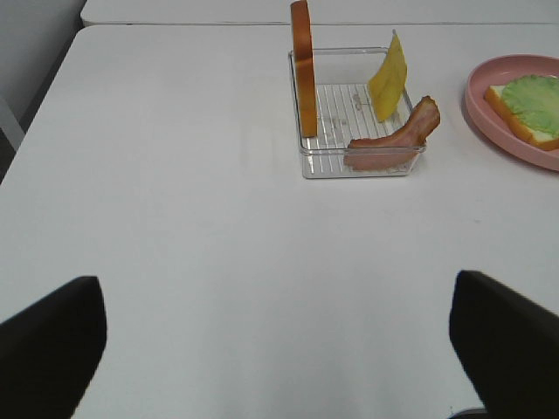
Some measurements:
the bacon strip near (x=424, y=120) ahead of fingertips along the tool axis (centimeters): 34.4
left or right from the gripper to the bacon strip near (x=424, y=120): right
